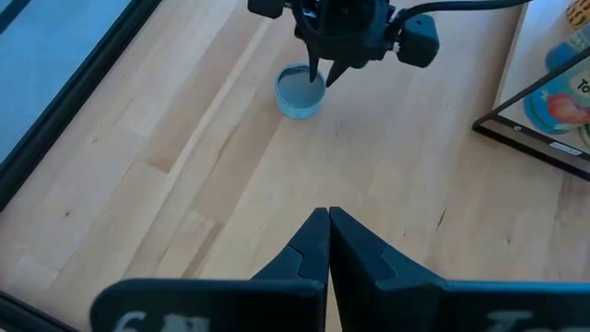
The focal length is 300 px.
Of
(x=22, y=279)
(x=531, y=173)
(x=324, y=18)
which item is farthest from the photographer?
(x=531, y=173)

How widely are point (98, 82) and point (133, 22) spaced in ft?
0.321

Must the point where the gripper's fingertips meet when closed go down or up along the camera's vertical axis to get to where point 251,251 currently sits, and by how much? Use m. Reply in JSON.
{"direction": "down", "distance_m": 0.078}

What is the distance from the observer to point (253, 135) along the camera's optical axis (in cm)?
39.0

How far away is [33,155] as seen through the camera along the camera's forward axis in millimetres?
356

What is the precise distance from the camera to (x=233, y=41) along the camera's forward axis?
427mm

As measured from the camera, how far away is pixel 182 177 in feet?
1.213

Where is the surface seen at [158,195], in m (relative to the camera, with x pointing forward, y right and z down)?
(0.362, -0.170, 0.033)

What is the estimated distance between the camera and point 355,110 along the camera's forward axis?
0.408 meters

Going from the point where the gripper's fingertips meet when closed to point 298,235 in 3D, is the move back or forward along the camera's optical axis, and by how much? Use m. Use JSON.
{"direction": "back", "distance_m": 0.030}

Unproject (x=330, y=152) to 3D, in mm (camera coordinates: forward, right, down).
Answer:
(390, 43, -21)

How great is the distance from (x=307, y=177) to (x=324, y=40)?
0.563 ft

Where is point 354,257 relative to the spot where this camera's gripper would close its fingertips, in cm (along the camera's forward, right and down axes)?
(-3.9, 0.3, 0.2)

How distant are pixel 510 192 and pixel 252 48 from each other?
1.319 ft

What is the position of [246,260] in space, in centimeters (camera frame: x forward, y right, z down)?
(34.8, -6.0, 10.7)

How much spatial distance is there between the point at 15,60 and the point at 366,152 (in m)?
1.706

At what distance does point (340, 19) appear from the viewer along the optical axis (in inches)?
9.59

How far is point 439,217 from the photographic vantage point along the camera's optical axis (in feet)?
1.231

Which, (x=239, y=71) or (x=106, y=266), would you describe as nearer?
(x=106, y=266)

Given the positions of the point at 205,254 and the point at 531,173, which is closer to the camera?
the point at 205,254

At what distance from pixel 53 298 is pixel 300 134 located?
339 mm

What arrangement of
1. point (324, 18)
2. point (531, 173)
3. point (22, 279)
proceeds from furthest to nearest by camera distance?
point (531, 173)
point (22, 279)
point (324, 18)

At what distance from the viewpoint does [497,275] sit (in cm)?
36.0

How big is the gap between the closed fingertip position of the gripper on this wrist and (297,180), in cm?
26.8

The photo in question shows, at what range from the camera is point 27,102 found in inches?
50.06

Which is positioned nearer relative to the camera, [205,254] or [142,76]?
[205,254]

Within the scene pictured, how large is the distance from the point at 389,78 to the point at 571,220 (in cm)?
30.1
